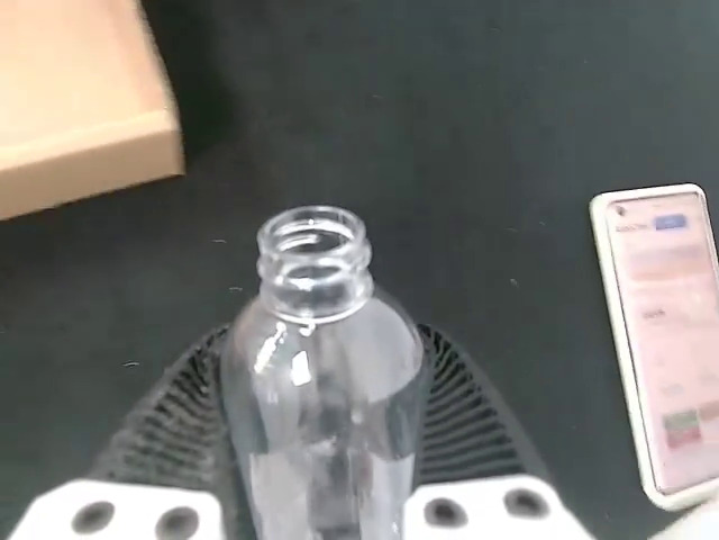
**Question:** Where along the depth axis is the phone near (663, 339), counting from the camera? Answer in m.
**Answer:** 0.266 metres

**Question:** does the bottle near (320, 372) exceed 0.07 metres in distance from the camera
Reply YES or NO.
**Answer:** YES

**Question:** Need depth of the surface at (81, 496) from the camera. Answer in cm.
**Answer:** 7.7 centimetres

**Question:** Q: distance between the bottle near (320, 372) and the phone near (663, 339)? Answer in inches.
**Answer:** 9.3 inches

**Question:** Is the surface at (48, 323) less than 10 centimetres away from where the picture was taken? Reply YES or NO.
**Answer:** NO

